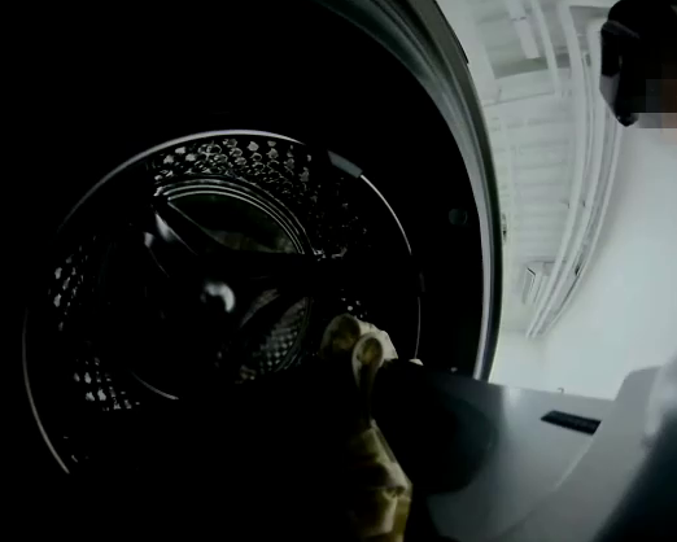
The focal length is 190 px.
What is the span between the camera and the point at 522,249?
80.79 inches

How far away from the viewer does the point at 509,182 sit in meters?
1.51

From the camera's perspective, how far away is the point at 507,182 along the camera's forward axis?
1526 mm

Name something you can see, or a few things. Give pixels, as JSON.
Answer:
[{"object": "perforated drum", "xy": [199, 271]}]

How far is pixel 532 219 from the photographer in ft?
5.46

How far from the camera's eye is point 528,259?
211.3 centimetres

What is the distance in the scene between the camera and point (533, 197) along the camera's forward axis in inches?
57.80
